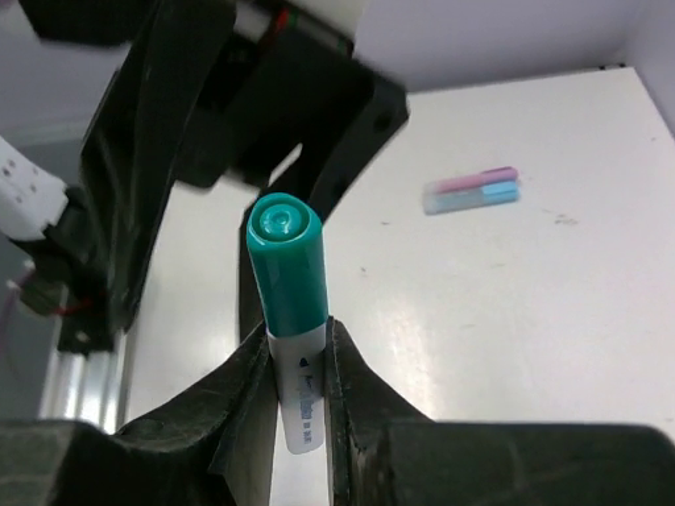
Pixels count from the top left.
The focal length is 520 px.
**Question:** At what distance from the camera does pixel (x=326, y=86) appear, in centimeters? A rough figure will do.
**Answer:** 20 centimeters

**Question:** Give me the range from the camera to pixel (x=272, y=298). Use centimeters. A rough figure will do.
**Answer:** 10 centimeters

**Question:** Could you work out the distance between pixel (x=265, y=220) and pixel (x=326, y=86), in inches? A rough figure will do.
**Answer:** 5 inches

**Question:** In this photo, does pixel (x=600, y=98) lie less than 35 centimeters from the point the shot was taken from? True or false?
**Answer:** false

